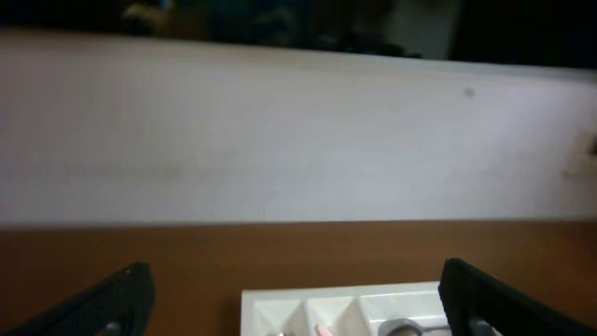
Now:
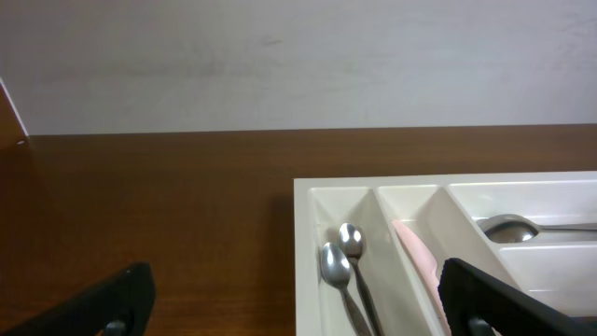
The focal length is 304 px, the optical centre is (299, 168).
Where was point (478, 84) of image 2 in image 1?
[395, 190]
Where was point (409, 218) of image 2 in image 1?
[331, 322]
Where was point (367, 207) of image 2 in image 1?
[299, 316]
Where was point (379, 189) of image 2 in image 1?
[308, 300]
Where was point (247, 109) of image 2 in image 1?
[205, 205]
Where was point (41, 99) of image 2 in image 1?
[3, 190]
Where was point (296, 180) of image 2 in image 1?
[243, 292]
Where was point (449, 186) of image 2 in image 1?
[360, 297]
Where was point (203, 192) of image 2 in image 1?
[163, 295]
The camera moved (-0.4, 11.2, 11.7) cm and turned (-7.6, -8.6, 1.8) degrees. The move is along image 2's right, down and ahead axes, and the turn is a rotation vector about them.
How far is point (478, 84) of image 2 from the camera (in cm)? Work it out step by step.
Match in image 1: (395, 190)
Lens distortion: small
Corrected for the turn = (395, 190) rotated by (7.6, 8.6, -1.8) degrees = (448, 146)
Shift in y = 146 - 84 = 62 px
Pixels from centre = 146 - 168 = -22 px
Depth = (focal length * move down - pixels from centre * move ahead) / shift = (304 * 11.2 - (-22) * 11.7) / 62 = (3404.8 - (-257.4)) / 62 = 3662.2 / 62 = 59.1 cm
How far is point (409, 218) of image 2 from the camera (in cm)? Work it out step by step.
Match in image 1: (331, 322)
Lens distortion: small
Corrected for the turn = (331, 322) rotated by (7.6, 8.6, -1.8) degrees = (379, 276)
Shift in y = 276 - 218 = 58 px
Pixels from centre = 276 - 168 = 108 px
Depth = (focal length * move down - pixels from centre * move ahead) / shift = (304 * 11.2 - 108 * 11.7) / 58 = (3404.8 - 1263.6) / 58 = 2141.2 / 58 = 36.9 cm
